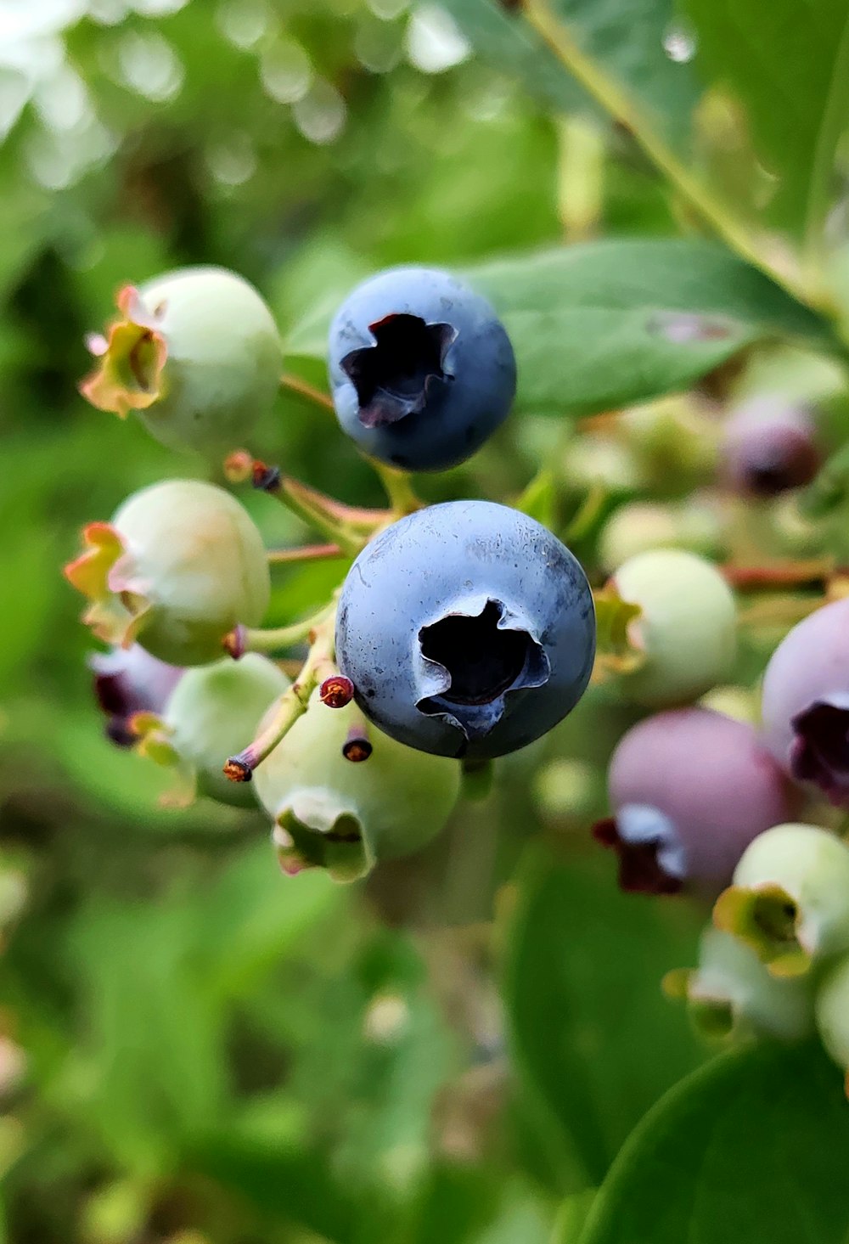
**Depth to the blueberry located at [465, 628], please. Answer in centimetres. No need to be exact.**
Approx. 9 centimetres

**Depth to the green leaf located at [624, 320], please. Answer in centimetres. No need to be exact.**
Approx. 14 centimetres

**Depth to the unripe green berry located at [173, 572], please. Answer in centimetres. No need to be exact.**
Approx. 11 centimetres

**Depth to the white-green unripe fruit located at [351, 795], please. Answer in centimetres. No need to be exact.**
Approx. 11 centimetres

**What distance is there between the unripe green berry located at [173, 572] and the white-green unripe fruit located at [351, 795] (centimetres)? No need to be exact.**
Approx. 2 centimetres

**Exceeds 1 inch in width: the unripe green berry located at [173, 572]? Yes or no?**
No

